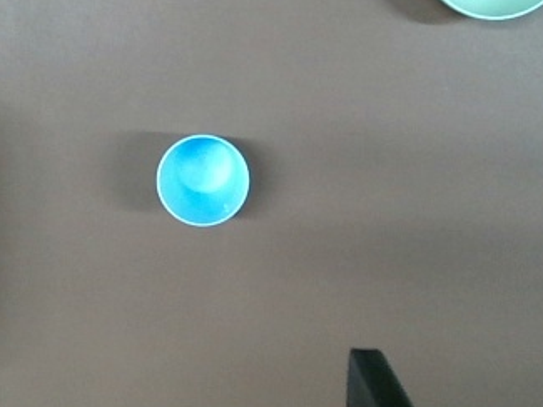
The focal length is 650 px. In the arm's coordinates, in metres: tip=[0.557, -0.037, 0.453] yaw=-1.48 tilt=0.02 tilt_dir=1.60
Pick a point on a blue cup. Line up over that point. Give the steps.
Blue cup: at (202, 174)
Spot straight below the gripper: (197, 163)
Offset right in the image: about 0.005 m
Offset up in the image: about -0.010 m
Image right, in the arm's axes = (cos(yaw), sin(yaw)) = (cos(-1.48), sin(-1.48)) = (0.091, -0.996)
Image up, in the arm's axes = (-sin(yaw), cos(yaw)) = (0.996, 0.091)
Move = offset right * image right + offset up * image up = 0.005 * (0.091, -0.996) + (-0.010) * (0.996, 0.091) = (-0.010, -0.006) m
Goal = tip + move = (0.557, -0.037) + (-0.010, -0.006) = (0.547, -0.043) m
Distance to move = sqrt((-0.010)^2 + (-0.006)^2) = 0.012 m
Lined up already (within 0.02 m)? 0.012 < 0.02, so yes
